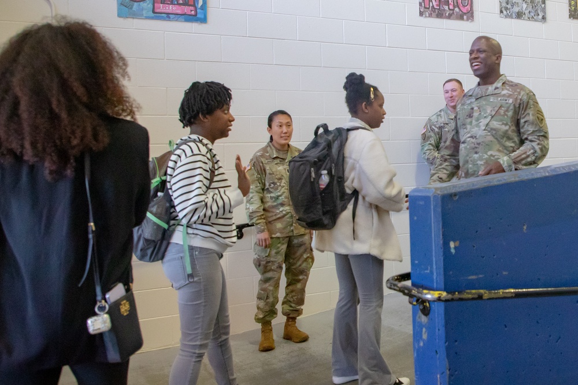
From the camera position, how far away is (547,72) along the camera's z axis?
4891mm

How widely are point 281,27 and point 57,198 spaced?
2.98 meters

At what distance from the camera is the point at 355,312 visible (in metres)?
2.61

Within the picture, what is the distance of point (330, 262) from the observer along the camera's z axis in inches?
160

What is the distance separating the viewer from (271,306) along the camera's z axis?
11.3 feet

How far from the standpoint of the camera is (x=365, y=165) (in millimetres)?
2373

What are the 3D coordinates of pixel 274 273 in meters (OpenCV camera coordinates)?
(-0.09, 0.54, 3.45)

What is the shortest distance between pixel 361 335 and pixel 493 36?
335cm

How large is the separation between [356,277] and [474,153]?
93 cm

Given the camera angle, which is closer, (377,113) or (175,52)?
(377,113)

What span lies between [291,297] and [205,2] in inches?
82.9

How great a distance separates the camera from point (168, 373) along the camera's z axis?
304cm

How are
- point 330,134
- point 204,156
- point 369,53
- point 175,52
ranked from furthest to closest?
point 369,53
point 175,52
point 330,134
point 204,156

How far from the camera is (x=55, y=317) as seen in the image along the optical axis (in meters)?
1.10

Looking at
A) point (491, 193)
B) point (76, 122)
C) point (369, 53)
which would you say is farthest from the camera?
point (369, 53)

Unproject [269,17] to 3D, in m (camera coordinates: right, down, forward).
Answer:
(-0.14, -1.27, 3.76)

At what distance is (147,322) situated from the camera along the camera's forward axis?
344cm

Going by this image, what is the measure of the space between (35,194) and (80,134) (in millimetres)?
163

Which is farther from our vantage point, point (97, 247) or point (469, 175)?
point (469, 175)

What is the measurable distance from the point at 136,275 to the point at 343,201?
167 centimetres

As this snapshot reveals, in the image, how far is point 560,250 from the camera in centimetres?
147

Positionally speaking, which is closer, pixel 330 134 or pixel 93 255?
pixel 93 255

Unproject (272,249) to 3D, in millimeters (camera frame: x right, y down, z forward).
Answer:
(-109, 375, 3436)
